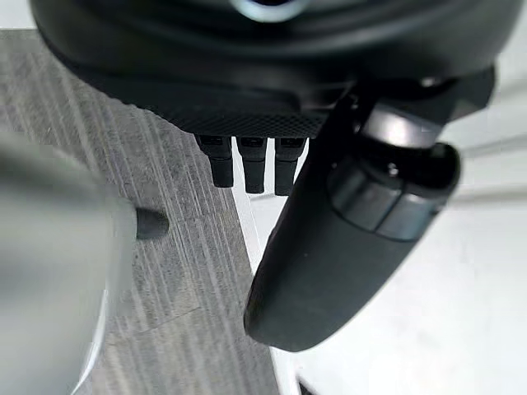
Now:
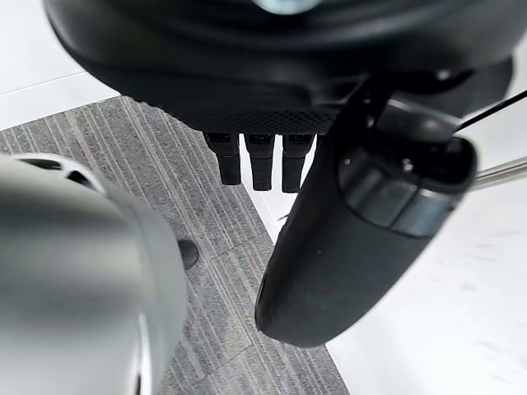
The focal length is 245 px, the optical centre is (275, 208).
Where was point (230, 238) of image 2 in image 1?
[199, 205]
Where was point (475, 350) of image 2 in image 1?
[390, 327]
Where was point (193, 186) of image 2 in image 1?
[174, 147]
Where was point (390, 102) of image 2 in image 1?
moved
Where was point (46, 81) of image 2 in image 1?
out of view
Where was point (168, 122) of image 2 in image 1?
hidden
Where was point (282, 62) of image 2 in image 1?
on the gripper
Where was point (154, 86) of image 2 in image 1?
on the gripper
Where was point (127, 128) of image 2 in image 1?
hidden
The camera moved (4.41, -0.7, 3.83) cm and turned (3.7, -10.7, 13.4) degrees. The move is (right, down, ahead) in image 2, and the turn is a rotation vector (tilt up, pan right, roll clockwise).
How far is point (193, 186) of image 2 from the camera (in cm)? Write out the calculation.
In image 1: (174, 147)
Lens distortion: small
With the camera's turn undone = (174, 147) rotated by (-3.7, 10.7, -13.4) degrees = (216, 185)
Disparity in x = 216 - 193 = 23 px
Pixels from centre = 216 - 275 = -59 px
Depth = (focal length × move right - pixels from centre × move ahead) / disparity = (245 × 4.41 - (-59) × 3.83) / 23 = (1080.45 - (-225.97)) / 23 = 1306.42 / 23 = 56.8 cm
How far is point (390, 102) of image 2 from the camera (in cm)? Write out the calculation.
In image 1: it moved, so can't triangulate
Depth by eye ≈ 4.2 cm
